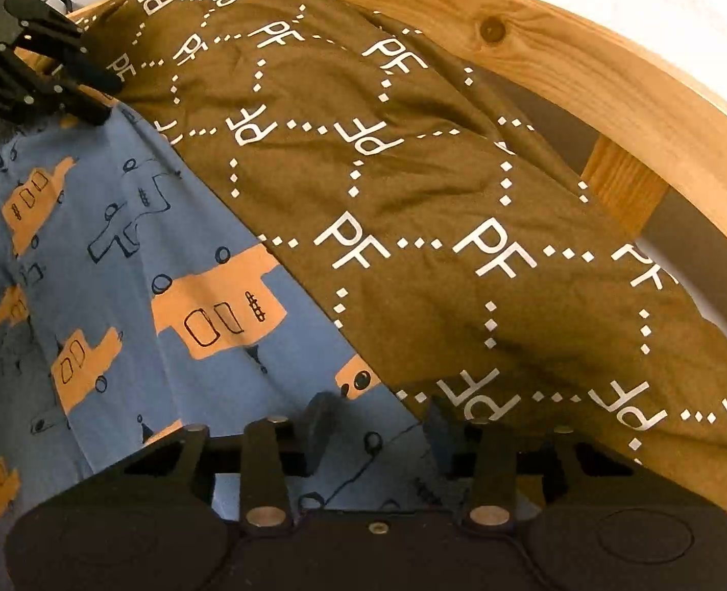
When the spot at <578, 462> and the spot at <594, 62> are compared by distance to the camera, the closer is the spot at <578, 462>.
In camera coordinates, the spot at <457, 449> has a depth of 8.4 cm.
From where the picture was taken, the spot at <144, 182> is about 18.2 cm away.
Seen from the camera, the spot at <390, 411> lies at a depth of 15.9 cm.
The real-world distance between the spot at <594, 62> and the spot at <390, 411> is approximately 20.4 cm.
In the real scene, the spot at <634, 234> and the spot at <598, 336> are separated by 7.0 cm, point to point.
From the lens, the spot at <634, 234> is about 16.9 cm away.
